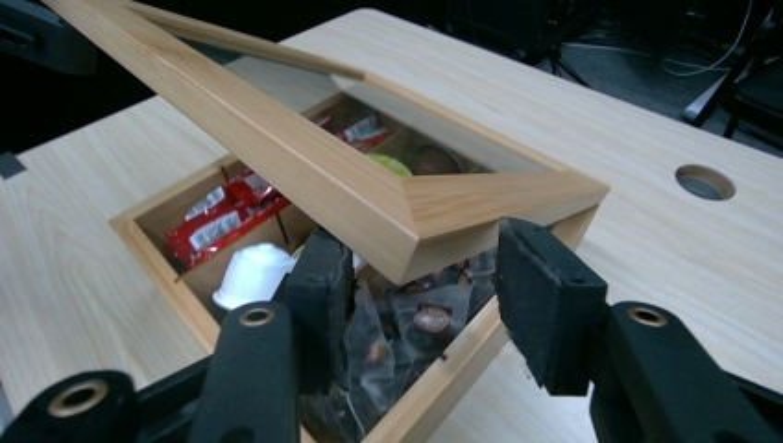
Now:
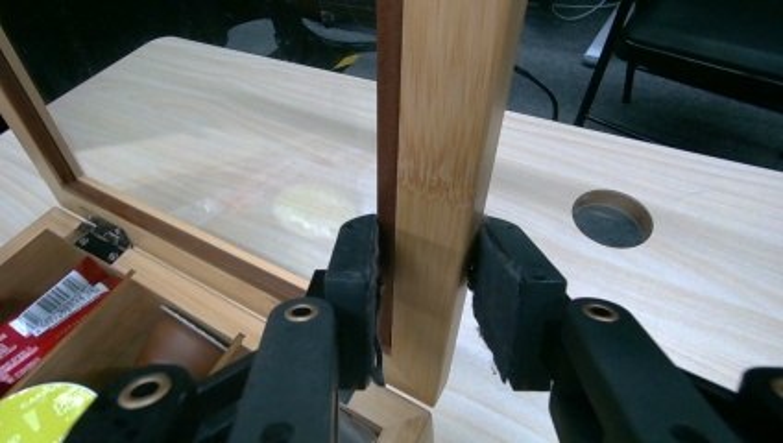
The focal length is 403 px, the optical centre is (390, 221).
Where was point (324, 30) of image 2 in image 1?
hidden
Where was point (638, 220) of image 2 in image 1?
[722, 191]
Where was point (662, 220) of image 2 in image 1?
[743, 190]
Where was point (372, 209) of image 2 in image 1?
[529, 144]
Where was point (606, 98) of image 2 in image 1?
hidden
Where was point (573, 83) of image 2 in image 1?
hidden
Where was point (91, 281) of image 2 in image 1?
[379, 127]
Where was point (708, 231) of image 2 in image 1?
[777, 203]
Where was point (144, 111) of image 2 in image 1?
[361, 55]
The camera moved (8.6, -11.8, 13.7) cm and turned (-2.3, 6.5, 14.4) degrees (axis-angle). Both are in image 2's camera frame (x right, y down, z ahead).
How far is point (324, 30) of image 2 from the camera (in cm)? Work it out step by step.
Match in image 1: hidden, so can't triangulate
Estimated depth: about 167.6 cm
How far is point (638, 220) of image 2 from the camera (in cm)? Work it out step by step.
Match in image 1: (722, 191)
Lens distortion: small
Corrected for the turn = (722, 191) rotated by (2.3, -6.5, -14.4) degrees = (636, 107)
Shift in y = 107 - 220 = -113 px
Pixels from centre = 107 - 221 = -114 px
Depth = (focal length * move down - pixels from centre * move ahead) / shift = (403 * (-11.8) - (-114) * 13.7) / (-113) = (-4755.4 - (-1561.8)) / (-113) = -3193.6 / (-113) = 28.3 cm
